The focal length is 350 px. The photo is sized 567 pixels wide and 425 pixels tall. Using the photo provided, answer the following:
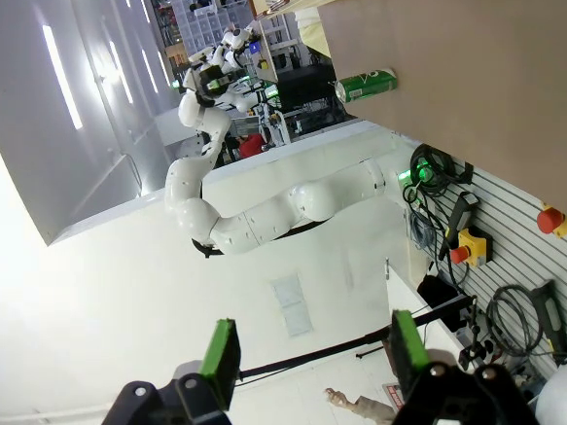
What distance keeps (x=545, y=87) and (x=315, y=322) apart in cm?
226.6

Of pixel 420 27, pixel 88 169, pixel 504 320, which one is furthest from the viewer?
pixel 88 169

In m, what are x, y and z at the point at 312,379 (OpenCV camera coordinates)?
(0.222, 1.302, 2.530)

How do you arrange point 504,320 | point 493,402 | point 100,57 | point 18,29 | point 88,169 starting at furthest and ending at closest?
point 100,57
point 88,169
point 18,29
point 504,320
point 493,402

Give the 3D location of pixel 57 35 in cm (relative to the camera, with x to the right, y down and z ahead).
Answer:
(-211.8, -165.8, 251.4)

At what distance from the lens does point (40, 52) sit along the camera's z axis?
219.9 cm

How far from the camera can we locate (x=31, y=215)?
183.5 centimetres

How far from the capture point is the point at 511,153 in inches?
17.20

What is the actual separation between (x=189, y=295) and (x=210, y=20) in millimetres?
5167

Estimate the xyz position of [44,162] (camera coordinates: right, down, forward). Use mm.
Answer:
(-1723, -362, 2112)

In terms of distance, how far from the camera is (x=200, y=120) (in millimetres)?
1116

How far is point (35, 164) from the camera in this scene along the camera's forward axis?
199.2cm

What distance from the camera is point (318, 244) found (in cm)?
214.3

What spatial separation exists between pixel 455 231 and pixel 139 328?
2.081m

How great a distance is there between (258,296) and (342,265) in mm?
580

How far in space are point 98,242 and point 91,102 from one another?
1.940m

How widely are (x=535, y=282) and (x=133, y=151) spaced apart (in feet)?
13.403

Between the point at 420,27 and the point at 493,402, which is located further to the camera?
the point at 420,27

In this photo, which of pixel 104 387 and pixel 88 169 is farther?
pixel 88 169

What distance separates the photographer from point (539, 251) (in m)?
0.559

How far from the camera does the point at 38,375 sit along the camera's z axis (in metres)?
2.174

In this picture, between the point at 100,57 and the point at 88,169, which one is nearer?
the point at 88,169

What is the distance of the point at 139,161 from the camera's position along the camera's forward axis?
4003mm
